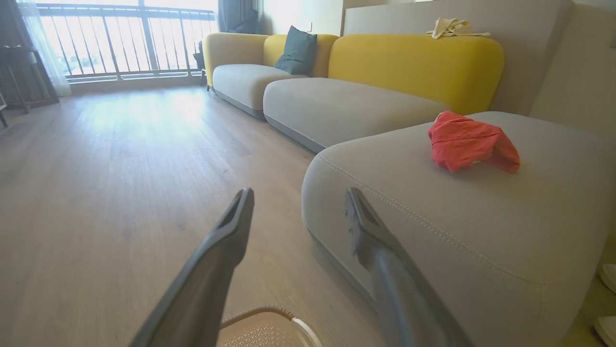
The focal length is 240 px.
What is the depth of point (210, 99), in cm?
245.0
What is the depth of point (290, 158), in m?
1.345
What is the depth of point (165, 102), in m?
2.278
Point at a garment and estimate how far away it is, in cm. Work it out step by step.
Position in the image: (469, 141)
Edge pixels: (428, 134), (519, 163)
Apparent span = sqrt((519 - 428)**2 + (163 - 134)**2) = 96 px
Physical span ~ 19.7 cm
Distance from the camera = focal length * physical span / apparent span = 240 * 19.7 / 96 = 49.2 cm
